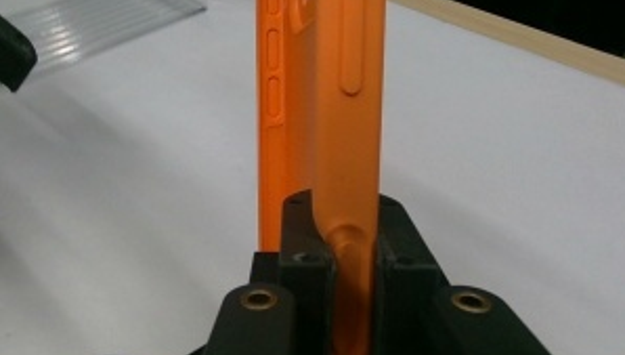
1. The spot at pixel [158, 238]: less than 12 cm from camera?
no
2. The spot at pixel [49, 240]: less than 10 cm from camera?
no
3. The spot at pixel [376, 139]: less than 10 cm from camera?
yes
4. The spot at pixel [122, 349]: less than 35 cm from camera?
yes
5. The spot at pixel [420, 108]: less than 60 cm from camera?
yes
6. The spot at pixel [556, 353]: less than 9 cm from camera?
no
